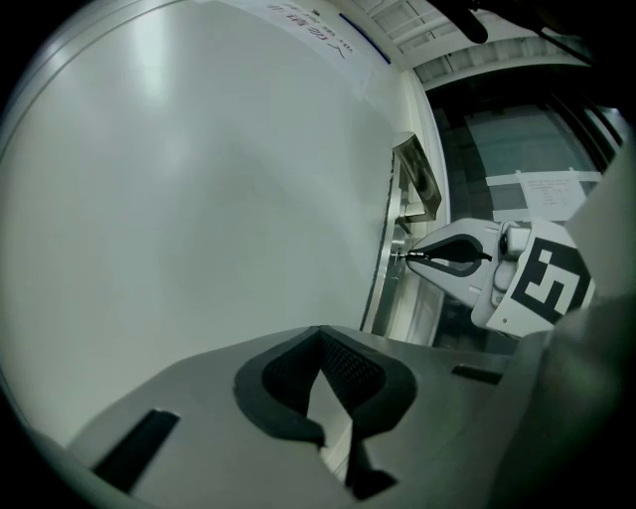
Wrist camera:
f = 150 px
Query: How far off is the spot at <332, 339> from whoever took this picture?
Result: approximately 88 mm
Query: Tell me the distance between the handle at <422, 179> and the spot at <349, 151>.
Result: approximately 87 mm
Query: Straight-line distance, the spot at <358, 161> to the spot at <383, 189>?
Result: approximately 58 mm
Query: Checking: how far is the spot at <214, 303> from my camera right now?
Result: approximately 80 mm
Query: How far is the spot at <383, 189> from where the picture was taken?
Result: approximately 193 mm
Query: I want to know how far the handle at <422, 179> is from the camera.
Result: approximately 131 mm
